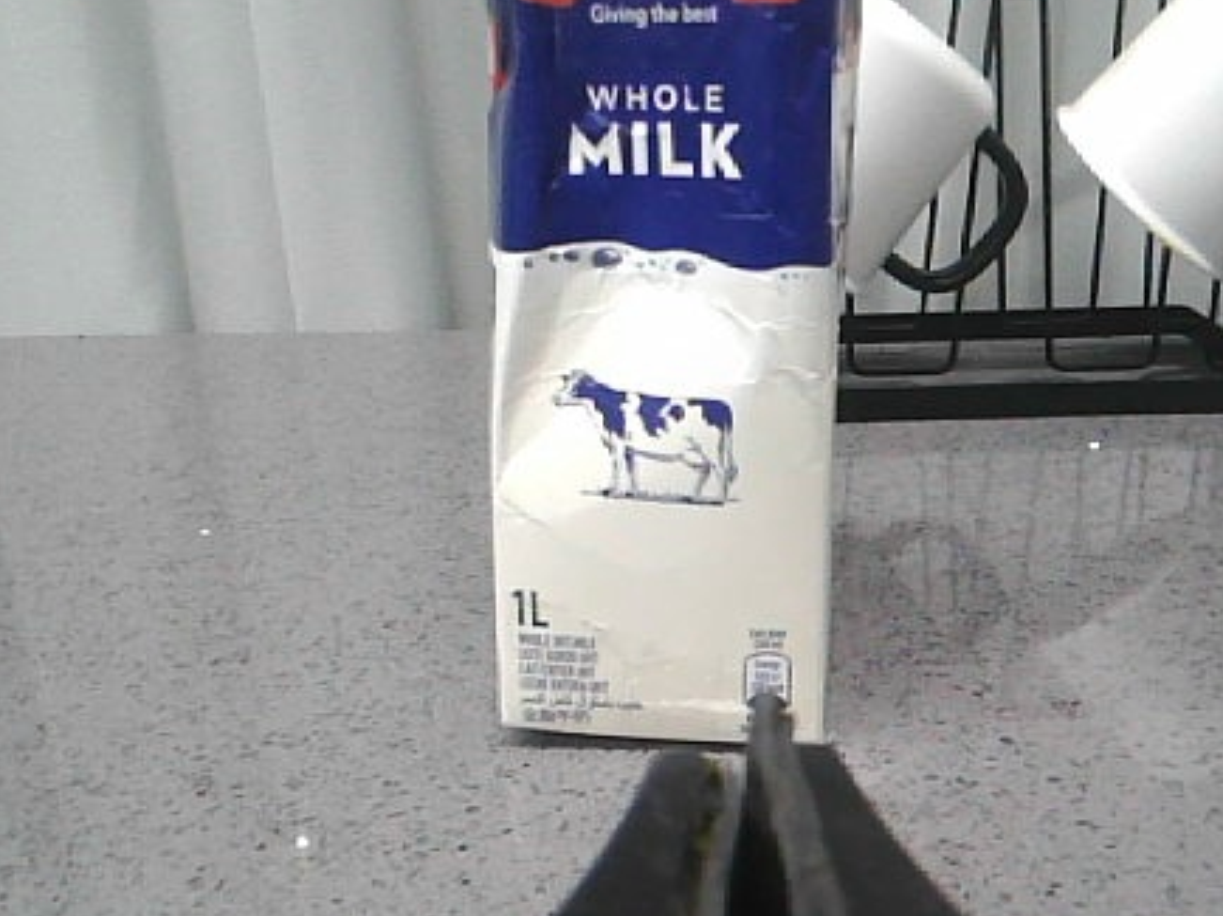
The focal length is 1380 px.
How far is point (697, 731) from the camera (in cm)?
31.1
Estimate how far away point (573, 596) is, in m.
0.301
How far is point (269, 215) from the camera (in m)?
0.706
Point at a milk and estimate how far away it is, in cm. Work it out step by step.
Position in the image: (660, 331)
Edge pixels: (494, 326), (838, 326)
Size in the image = 838 - 494 = 344 px
Real size ≈ 7.1 cm
Distance = focal length · real size / size in the image = 1380 · 7.1 / 344 = 28.5 cm
